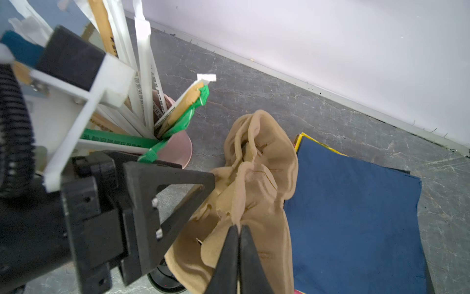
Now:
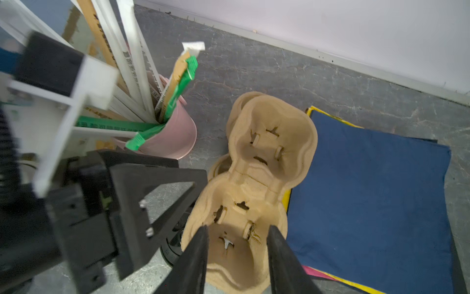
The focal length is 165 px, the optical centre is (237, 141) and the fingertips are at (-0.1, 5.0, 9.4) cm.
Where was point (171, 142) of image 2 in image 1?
[168, 157]
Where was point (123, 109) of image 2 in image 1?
[123, 124]
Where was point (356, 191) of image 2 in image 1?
[341, 215]
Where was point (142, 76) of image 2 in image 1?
[148, 94]
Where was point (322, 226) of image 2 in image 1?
[309, 247]
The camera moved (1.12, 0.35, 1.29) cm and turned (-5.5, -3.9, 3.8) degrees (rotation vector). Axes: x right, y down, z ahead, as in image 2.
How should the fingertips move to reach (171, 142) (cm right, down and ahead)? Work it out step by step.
Match in image 1: (168, 157)
Lens distortion: small
Without the rotation = (168, 157) rotated by (5.5, 3.9, -3.8) degrees = (182, 145)
Parallax in x = 182 − 171 = 11 px
Pixels from centre = 182 − 237 = -55 px
Depth = (focal length × move right − pixels from centre × move ahead) / parallax = (165 × 1.12 − (-55) × 1.29) / 11 = (184.8 − (-70.95)) / 11 = 255.75 / 11 = 23.2 cm
Right of the camera = (x − centre x) × depth / focal length = (171 − 237) × 23.2 / 165 = -9.3 cm
Down from the camera = (y − centre y) × depth / focal length = (142 − 141) × 23.2 / 165 = 0.1 cm
Offset = (right, down, depth) − fingertips = (-9.3, 0.1, 23.2) − (-0.1, 5.0, 9.4) = (-9.2, -4.9, 13.8) cm
Between the fingers? no
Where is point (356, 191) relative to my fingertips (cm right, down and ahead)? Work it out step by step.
Match in image 1: (341, 215)
Lens distortion: small
Without the rotation = (341, 215) rotated by (5.5, 3.9, -3.8) degrees = (358, 192)
Parallax in x = 358 − 356 = 2 px, too small to triangulate
Depth by eye ≈ 23.6 cm
Right of the camera ≈ 17.0 cm
Down from the camera ≈ 6.7 cm
Offset = (right, down, depth) − fingertips = (17.0, 6.7, 23.6) − (-0.1, 5.0, 9.4) = (17.1, 1.7, 14.2) cm
Between the fingers? no
